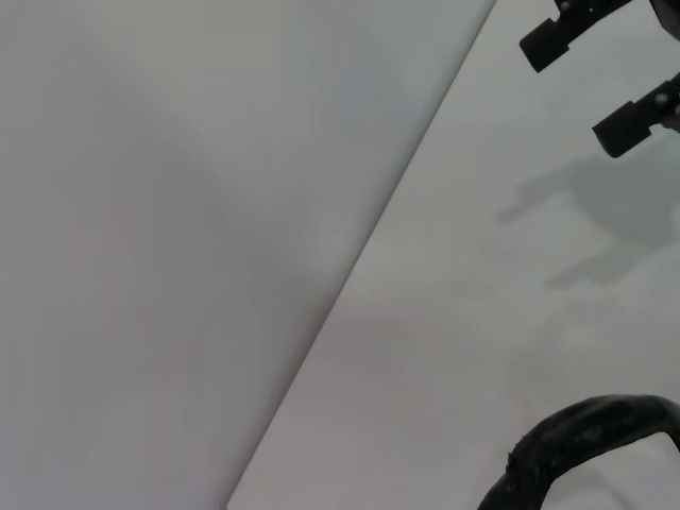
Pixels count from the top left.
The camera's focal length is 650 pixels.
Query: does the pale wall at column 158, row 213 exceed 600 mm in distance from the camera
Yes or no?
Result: no
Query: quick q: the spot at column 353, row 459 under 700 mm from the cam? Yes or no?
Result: yes
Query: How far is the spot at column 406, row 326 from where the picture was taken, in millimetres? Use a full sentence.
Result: The spot at column 406, row 326 lies at roughly 442 mm from the camera.
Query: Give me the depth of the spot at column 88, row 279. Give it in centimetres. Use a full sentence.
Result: From where the picture was taken, the spot at column 88, row 279 is about 34.2 cm away.
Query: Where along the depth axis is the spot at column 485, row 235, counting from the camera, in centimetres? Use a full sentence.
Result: From where the picture was taken, the spot at column 485, row 235 is about 45.8 cm away.
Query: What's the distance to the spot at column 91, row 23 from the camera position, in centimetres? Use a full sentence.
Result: Measured from the camera, the spot at column 91, row 23 is 32.3 cm away.
